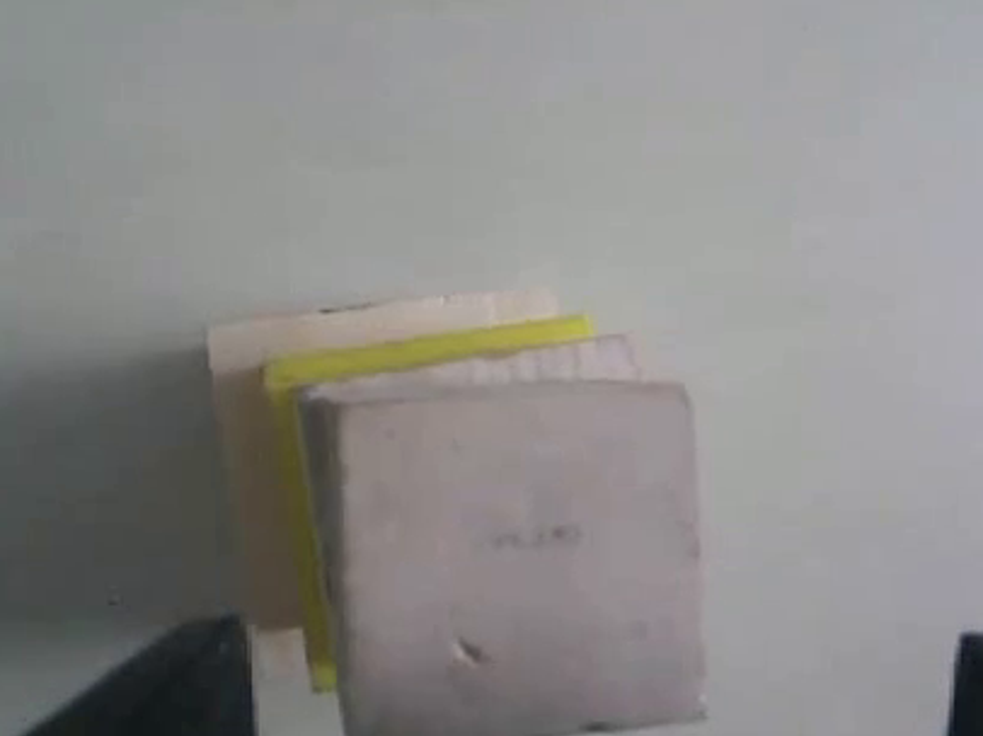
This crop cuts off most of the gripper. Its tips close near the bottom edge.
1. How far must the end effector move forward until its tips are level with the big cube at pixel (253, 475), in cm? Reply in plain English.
The fingertips would come level with the big cube at pixel (253, 475) after a forward move of 13.8cm.
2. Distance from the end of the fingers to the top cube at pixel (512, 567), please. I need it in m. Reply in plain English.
From the fingertips, the distance to the top cube at pixel (512, 567) comes to 0.020m.
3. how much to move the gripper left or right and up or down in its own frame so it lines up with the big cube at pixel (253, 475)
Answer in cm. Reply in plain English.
To line the gripper up with the big cube at pixel (253, 475) in its own frame, it should move 7.9cm to the left and 3.6cm down.
